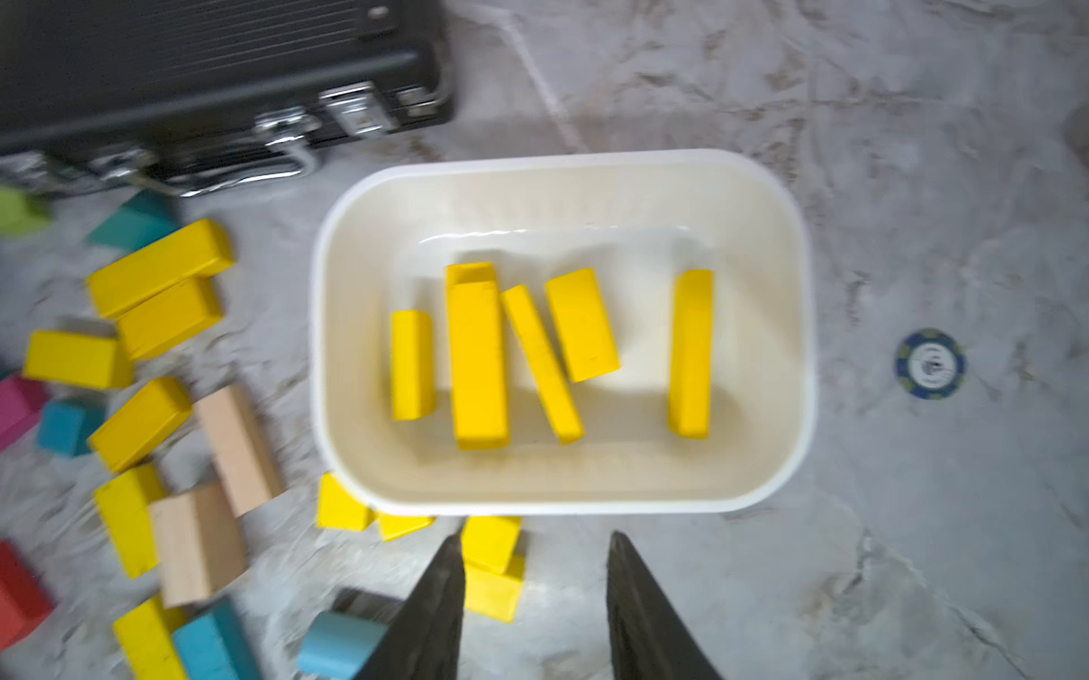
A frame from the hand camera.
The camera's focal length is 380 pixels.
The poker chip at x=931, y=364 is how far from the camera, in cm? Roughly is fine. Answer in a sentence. The z-distance from the camera to the poker chip at x=931, y=364 is 24 centimeters.
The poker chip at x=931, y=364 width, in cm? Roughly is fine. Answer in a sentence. From the image, the width of the poker chip at x=931, y=364 is estimated at 4 centimeters.
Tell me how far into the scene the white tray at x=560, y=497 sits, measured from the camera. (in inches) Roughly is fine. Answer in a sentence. The distance from the camera to the white tray at x=560, y=497 is 7 inches.
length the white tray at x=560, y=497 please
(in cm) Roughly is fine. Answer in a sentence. The longest measurement of the white tray at x=560, y=497 is around 24 centimeters.
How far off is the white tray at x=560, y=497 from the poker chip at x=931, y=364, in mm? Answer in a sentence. The real-world distance between the poker chip at x=931, y=364 and the white tray at x=560, y=497 is approximately 244 millimeters.
